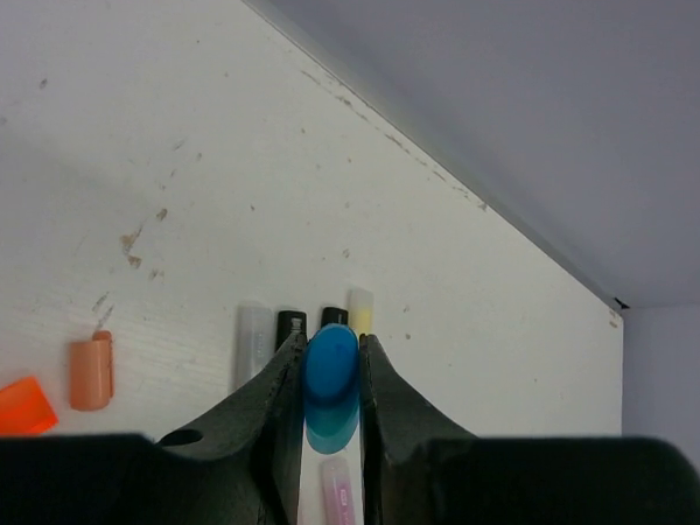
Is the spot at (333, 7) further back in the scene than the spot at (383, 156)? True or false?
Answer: False
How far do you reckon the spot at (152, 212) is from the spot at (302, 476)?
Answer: That's roughly 22.8 centimetres.
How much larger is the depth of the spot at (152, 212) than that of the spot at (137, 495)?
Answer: Looks like 27.7 centimetres.
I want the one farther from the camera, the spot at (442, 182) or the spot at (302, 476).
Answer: The spot at (442, 182) is further away.
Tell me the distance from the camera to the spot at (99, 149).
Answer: 29.9 centimetres from the camera.
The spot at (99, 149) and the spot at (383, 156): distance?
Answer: Roughly 26.1 centimetres.
